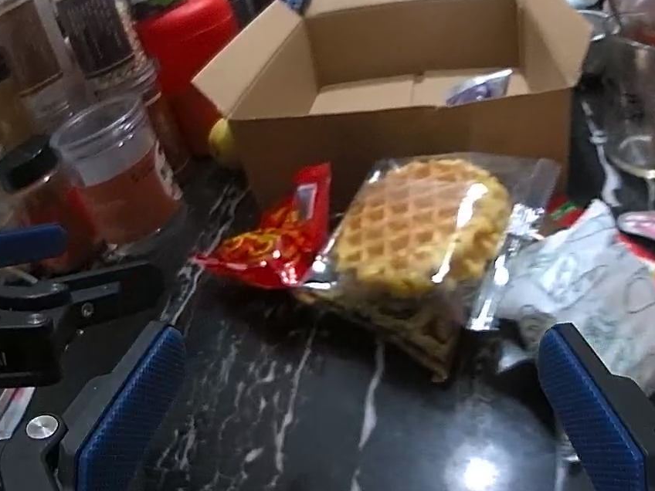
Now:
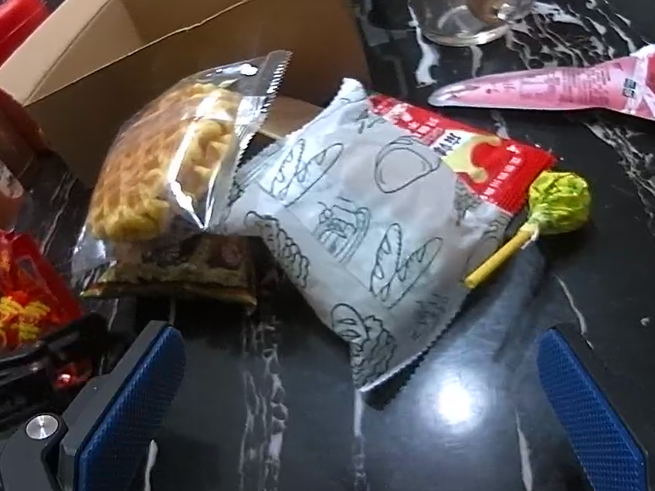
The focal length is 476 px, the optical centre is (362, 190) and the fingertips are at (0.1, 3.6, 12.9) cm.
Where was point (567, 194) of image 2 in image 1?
out of view
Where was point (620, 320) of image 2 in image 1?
out of view
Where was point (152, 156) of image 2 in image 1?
[423, 229]
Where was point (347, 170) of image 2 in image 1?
[608, 289]
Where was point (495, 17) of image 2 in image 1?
out of view
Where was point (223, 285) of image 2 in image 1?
[426, 351]
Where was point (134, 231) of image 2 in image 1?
[386, 288]
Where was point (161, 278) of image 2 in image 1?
[374, 320]
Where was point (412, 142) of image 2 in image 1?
[646, 274]
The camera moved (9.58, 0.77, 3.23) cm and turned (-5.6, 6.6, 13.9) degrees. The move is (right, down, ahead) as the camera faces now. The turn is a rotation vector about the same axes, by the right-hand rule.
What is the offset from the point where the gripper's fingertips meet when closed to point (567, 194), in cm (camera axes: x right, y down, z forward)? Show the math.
Same point in image 1: out of view, so can't triangulate
Depth by eye ≈ 17.1 cm
Right of the camera ≈ 7.9 cm
Down from the camera ≈ 0.2 cm
From the fingertips = (right, down, depth) − fingertips = (7.9, 0.2, 17.1) − (0.1, 3.6, 12.9) = (7.8, -3.4, 4.2) cm
Between the fingers? no
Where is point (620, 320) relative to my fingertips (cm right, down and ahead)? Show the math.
Same point in image 1: out of view, so can't triangulate
Depth by eye ≈ 15.3 cm
Right of the camera ≈ 9.6 cm
Down from the camera ≈ 4.8 cm
From the fingertips = (right, down, depth) − fingertips = (9.6, 4.8, 15.3) − (0.1, 3.6, 12.9) = (9.5, 1.2, 2.4) cm
Between the fingers? no
